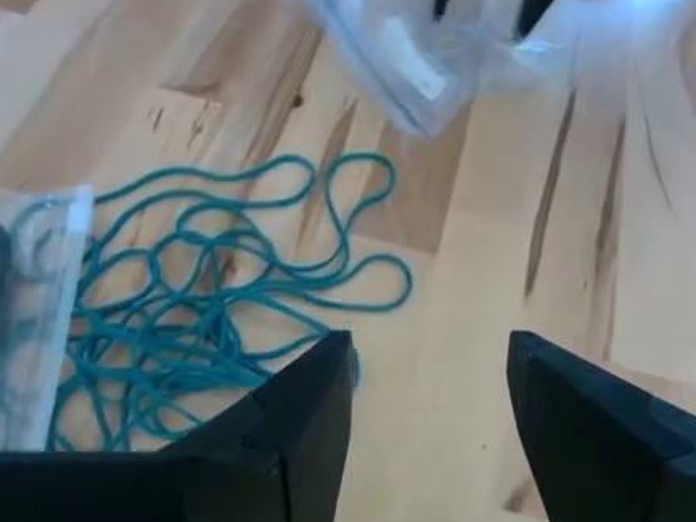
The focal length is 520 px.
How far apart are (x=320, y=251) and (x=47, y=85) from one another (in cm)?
17.9

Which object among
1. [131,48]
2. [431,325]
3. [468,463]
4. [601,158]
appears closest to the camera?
[468,463]

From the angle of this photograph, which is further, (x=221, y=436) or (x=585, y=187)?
(x=585, y=187)

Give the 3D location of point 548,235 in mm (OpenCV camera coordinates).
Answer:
(101, -13, 256)

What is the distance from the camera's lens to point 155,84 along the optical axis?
29.1 centimetres

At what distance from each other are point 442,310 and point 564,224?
82 millimetres

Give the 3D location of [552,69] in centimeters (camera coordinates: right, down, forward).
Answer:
(12.2, -11.4, 30.4)

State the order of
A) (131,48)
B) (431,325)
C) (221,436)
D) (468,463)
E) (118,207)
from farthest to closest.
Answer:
(131,48)
(118,207)
(431,325)
(468,463)
(221,436)

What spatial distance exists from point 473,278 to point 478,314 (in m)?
0.018

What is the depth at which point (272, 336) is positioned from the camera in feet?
0.752

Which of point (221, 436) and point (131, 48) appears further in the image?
point (131, 48)

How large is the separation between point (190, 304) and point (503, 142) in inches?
7.17

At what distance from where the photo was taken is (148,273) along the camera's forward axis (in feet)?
0.790

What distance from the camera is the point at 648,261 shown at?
0.251m

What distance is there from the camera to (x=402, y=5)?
1.065 ft

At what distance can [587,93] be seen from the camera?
0.297m

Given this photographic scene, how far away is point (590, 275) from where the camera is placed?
0.247 meters

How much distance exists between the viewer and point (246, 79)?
29.5cm

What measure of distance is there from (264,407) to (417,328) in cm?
16.7

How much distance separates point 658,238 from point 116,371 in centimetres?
26.2

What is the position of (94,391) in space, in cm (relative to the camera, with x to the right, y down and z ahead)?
(-10.3, 5.3, 21.4)

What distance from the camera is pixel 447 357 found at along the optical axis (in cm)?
22.7

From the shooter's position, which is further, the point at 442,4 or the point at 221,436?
the point at 442,4
